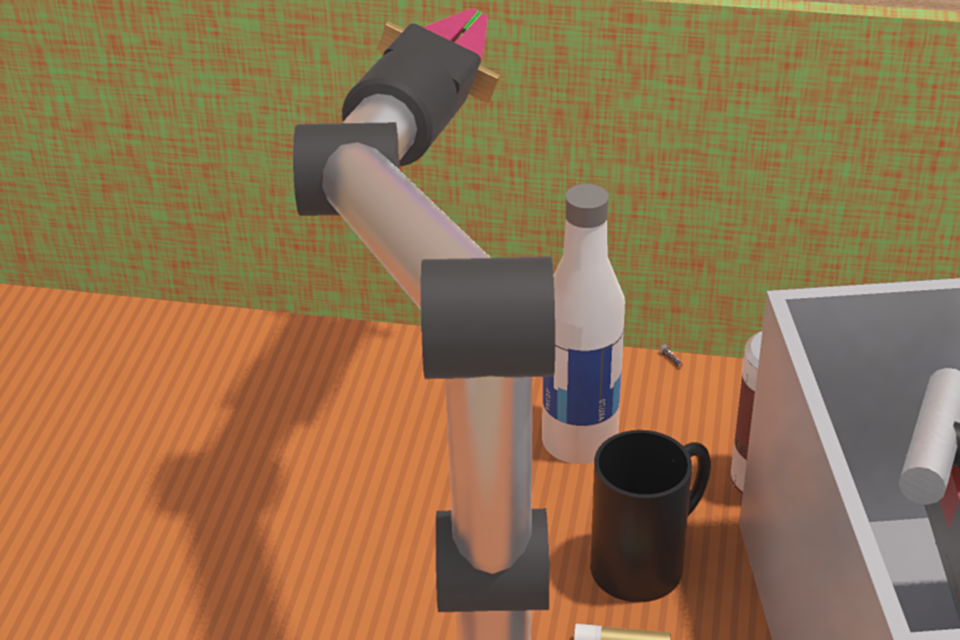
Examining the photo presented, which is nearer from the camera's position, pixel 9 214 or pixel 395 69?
pixel 395 69

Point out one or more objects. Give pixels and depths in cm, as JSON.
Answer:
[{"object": "bottle", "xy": [584, 335], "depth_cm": 116.6}]

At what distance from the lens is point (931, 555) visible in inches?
45.79

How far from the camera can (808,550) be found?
99.2 cm

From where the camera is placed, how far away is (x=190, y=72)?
1660mm

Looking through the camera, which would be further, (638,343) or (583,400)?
(638,343)

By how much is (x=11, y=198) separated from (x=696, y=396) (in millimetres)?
887

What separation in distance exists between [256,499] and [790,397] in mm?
431

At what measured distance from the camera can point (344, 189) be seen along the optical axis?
0.973 metres

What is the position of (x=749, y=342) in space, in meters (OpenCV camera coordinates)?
(0.193, 0.016, 1.152)

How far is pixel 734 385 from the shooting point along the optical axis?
4.317 feet

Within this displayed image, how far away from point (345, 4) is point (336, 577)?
2.125 feet

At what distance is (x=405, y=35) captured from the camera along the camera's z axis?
3.807ft

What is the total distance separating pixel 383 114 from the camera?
3.507ft

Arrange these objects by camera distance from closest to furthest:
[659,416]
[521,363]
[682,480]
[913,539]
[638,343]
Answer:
[521,363] → [682,480] → [913,539] → [659,416] → [638,343]

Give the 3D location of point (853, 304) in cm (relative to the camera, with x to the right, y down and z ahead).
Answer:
(24.5, -1.0, 105.7)

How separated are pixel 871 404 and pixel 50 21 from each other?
3.163 feet

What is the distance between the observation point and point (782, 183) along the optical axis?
1.615 meters
